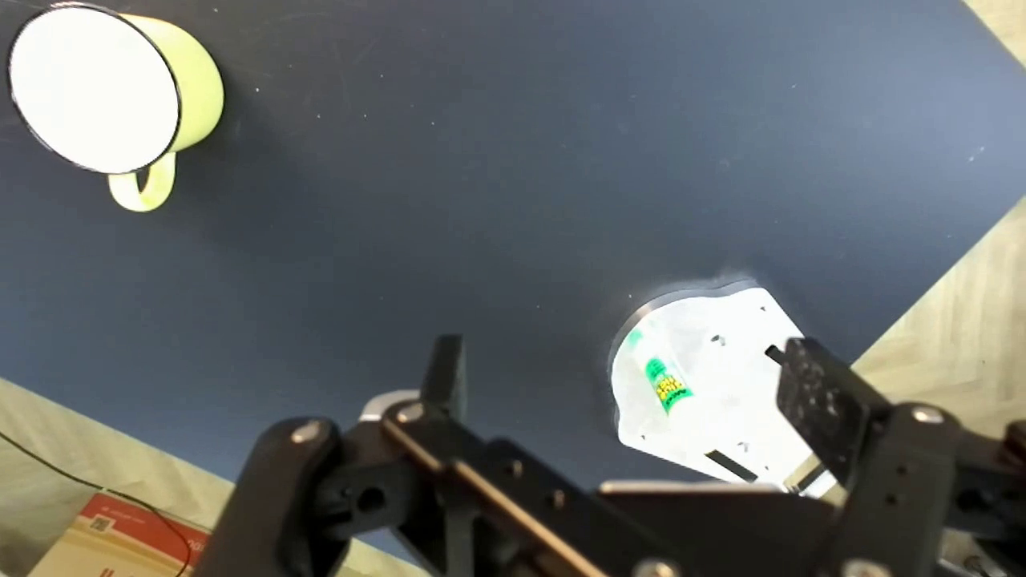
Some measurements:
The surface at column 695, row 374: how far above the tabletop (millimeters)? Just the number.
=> 20
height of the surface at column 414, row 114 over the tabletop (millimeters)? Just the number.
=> 0
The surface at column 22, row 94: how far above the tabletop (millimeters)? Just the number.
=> 86
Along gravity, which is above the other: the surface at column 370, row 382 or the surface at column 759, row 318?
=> surface at column 759, row 318
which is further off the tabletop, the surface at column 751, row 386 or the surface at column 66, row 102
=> surface at column 66, row 102
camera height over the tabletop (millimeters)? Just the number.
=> 466
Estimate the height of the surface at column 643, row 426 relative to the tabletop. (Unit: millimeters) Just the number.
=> 21
